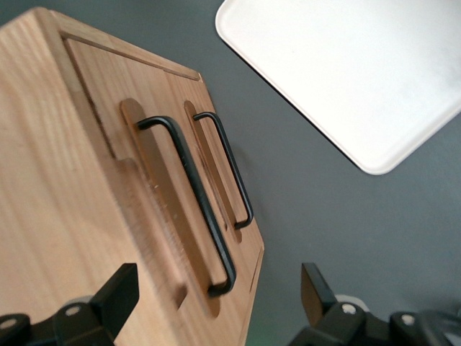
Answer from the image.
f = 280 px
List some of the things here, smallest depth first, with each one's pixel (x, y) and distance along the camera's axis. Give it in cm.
wooden cabinet: [86, 192], 18.0 cm
white plastic tray: [378, 78], 42.8 cm

